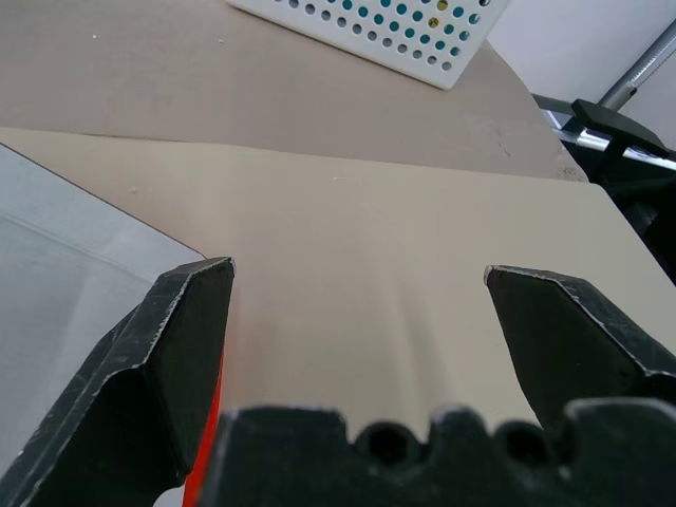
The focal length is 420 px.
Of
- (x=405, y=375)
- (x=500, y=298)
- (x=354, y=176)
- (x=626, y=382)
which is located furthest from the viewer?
(x=354, y=176)

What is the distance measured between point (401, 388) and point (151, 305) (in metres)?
0.12

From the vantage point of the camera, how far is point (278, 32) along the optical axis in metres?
0.32

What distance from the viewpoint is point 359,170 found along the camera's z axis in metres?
0.24

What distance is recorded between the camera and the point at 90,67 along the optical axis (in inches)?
8.82

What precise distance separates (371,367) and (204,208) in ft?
0.33

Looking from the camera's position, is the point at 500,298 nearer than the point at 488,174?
Yes

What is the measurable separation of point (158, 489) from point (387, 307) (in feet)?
0.43

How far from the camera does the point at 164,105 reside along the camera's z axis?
22.4 cm

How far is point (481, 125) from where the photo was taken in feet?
1.10

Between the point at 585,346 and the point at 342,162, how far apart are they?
0.19 metres

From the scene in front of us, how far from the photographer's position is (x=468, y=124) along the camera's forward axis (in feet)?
1.08

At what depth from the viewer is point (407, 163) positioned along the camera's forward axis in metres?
0.27

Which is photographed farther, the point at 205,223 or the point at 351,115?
the point at 351,115

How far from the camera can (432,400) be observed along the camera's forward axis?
0.16 metres

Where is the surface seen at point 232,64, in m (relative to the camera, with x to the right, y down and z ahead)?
(-0.067, -0.124, 0.272)

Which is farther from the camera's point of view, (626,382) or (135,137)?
(135,137)

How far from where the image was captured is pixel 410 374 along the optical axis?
0.549 feet

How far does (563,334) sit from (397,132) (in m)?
0.23

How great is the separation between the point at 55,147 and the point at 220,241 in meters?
0.09

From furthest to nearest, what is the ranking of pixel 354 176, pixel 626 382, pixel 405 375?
1. pixel 354 176
2. pixel 405 375
3. pixel 626 382

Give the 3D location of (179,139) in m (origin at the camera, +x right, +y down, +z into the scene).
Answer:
(-0.079, -0.058, 0.210)

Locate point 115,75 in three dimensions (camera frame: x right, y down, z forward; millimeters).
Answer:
(-121, -98, 226)
